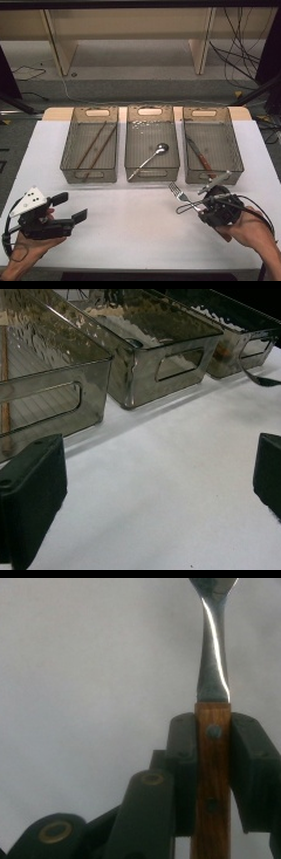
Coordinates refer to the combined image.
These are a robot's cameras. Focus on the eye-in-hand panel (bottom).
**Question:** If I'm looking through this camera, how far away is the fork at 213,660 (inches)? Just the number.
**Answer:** 3.4

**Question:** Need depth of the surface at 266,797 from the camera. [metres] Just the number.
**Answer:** 0.066

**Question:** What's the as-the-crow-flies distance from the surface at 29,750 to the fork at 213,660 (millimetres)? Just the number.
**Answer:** 118

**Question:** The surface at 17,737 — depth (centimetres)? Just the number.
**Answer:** 16.4

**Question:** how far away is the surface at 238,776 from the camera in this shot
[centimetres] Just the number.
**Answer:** 7.4

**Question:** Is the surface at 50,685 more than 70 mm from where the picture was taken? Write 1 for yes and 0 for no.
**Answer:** 1

